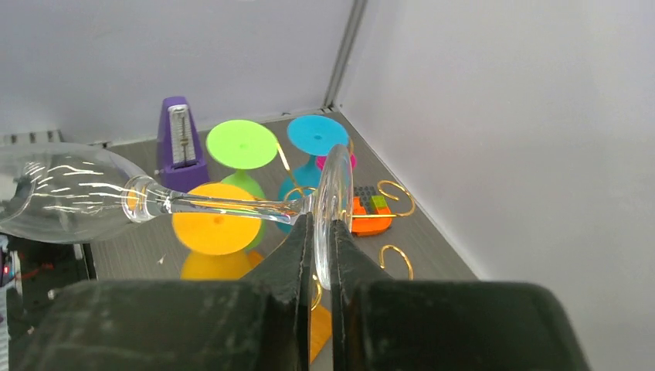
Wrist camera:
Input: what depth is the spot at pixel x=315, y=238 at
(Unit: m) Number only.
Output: 0.117
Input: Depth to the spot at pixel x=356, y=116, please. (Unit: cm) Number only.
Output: 103.7
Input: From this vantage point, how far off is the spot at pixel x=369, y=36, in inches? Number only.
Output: 35.8
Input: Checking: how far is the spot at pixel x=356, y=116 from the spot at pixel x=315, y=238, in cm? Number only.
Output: 95.4
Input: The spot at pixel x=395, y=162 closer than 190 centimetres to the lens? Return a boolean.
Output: True
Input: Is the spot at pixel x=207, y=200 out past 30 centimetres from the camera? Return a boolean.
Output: False
